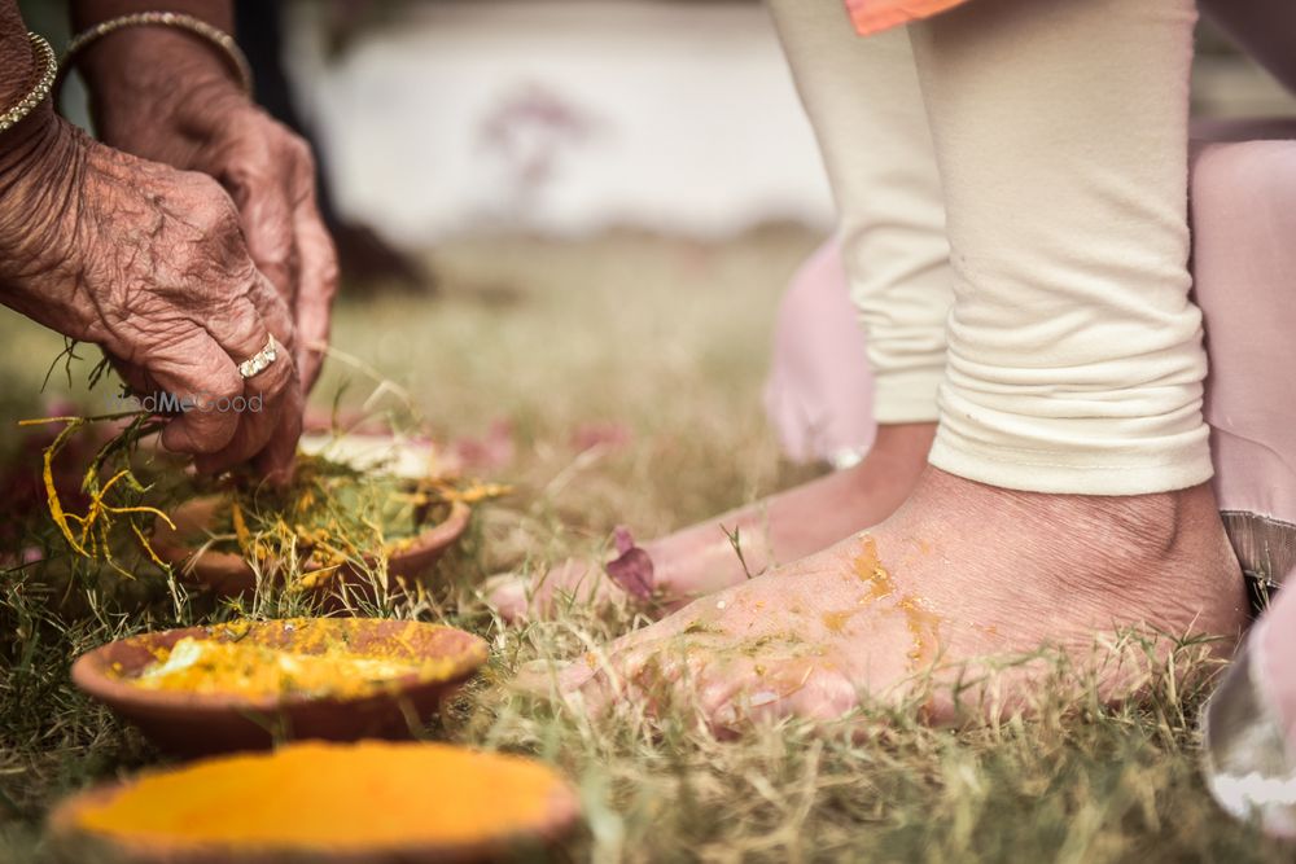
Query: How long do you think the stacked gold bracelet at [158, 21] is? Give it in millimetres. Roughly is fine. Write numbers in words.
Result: sixty-six millimetres
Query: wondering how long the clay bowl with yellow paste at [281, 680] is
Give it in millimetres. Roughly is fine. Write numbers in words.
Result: one hundred eighteen millimetres
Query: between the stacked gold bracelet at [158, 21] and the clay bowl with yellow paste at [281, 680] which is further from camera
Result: the stacked gold bracelet
